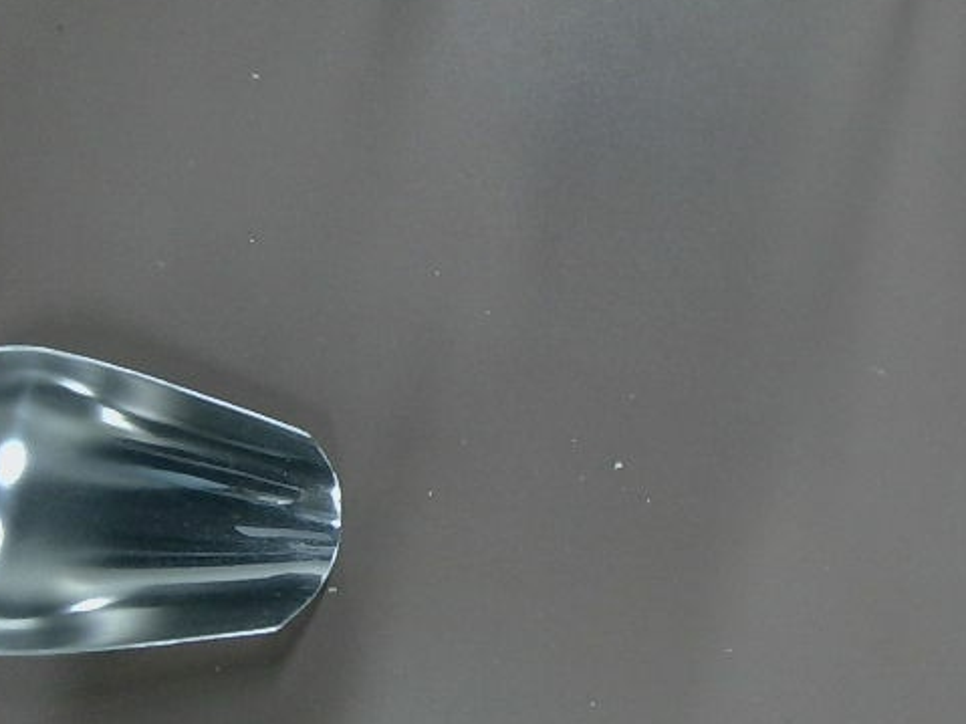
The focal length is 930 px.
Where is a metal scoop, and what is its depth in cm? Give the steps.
Location: (99, 507)
Edges: (125, 370), (125, 646)
Apparent size = 646 − 370 = 276 px
Actual size ≈ 9.4 cm
Depth = focal length × actual size ÷ apparent size = 930 × 9.4 ÷ 276 = 31.7 cm
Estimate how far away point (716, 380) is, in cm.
35.9
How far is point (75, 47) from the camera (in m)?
0.35
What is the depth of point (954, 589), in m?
0.36
